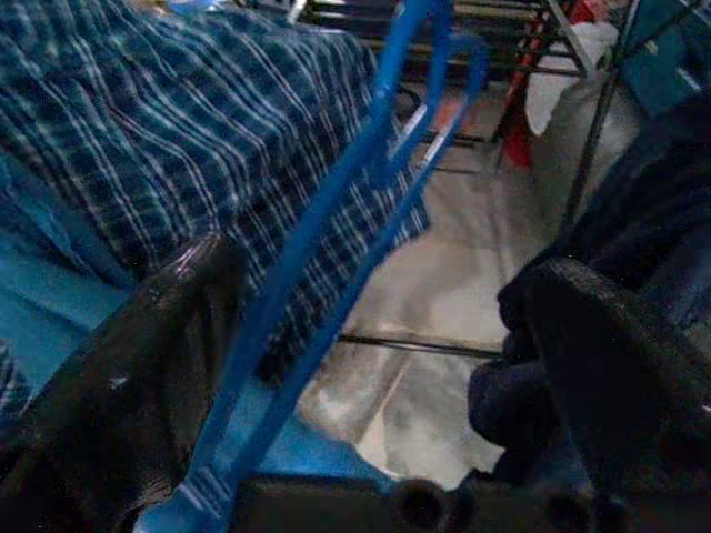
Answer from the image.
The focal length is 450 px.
sensor-to-point (146, 113) distance: 8.5 inches
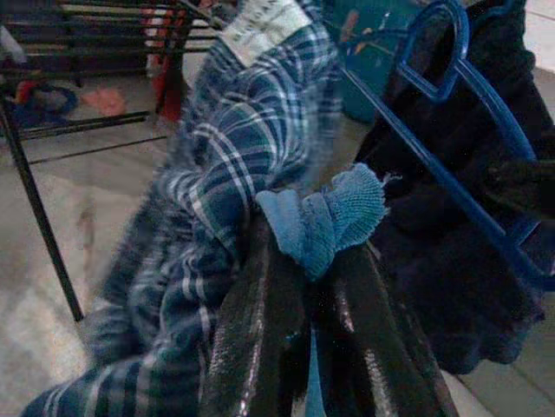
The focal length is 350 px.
sensor-to-point (307, 254) distance: 2.7 inches
